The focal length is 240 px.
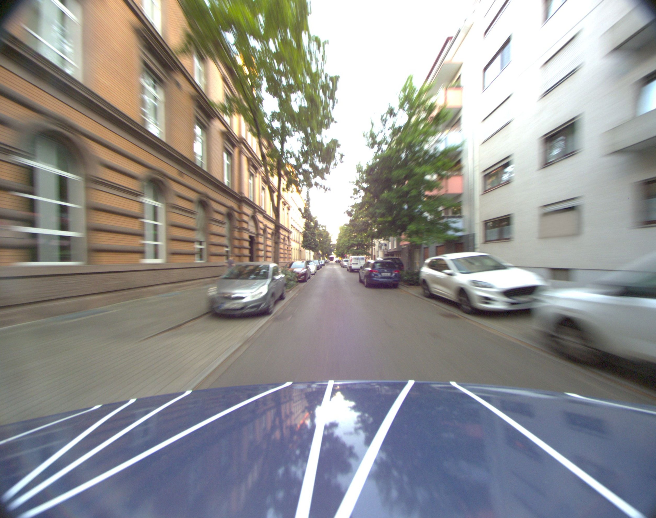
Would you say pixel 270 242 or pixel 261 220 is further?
pixel 270 242

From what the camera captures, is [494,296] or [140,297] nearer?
[494,296]

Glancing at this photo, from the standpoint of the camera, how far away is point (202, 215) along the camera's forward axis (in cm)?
1282

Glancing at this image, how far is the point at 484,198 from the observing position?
12.8 metres

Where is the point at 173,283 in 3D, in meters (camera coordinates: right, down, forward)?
(-6.35, 1.02, 9.88)

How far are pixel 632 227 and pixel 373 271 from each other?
8.38 metres

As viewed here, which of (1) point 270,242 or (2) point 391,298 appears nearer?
(2) point 391,298

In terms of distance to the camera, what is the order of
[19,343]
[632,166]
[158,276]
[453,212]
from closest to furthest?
[19,343]
[632,166]
[158,276]
[453,212]

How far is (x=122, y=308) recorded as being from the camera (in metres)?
7.20

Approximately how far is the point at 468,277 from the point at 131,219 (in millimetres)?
10547

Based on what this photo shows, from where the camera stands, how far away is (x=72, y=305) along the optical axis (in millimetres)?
6107

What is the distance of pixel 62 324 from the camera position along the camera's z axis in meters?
5.54

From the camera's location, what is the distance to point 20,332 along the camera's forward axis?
4987 mm

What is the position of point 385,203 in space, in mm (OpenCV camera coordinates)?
(3647, -3433, 14769)

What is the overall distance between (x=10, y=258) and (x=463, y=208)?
60.1 ft

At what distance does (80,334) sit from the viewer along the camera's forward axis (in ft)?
16.3

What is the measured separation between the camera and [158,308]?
24.7 ft

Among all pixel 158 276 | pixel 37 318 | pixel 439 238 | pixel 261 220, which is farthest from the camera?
pixel 261 220

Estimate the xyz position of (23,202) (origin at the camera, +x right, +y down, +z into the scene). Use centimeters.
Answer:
(-686, -127, 550)

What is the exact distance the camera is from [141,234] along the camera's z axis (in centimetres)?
842

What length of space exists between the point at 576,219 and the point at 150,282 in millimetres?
15215

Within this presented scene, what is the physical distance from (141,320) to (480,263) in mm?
10286

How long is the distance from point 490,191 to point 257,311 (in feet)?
42.5
